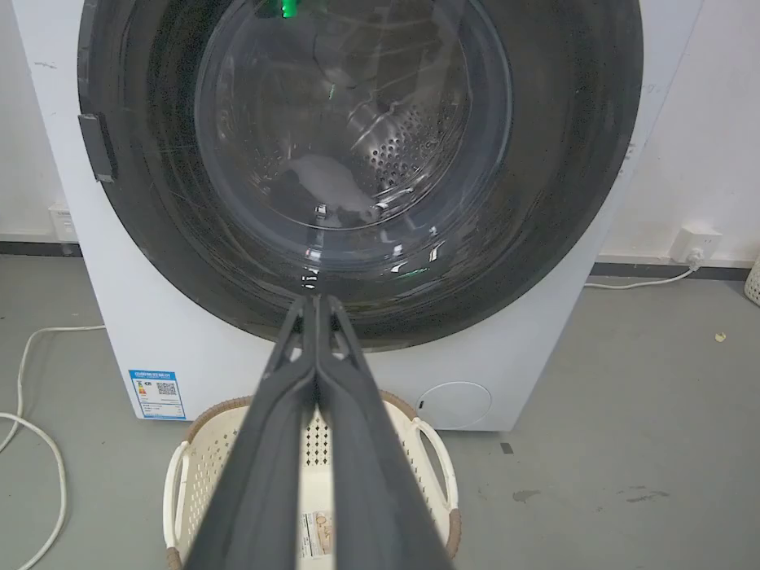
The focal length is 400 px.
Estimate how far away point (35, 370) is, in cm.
76.2
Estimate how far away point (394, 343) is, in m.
0.472
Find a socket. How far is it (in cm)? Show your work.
Position in the image: (696, 237)
Edges: (674, 242), (716, 249)
Size in the image = √((716 - 674)² + (249 - 242)²) = 43 px
Real size ≈ 10.9 cm
Distance from the camera = focal length × real size / size in the image = 400 × 10.9 / 43 = 101.4 cm
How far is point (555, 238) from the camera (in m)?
0.391
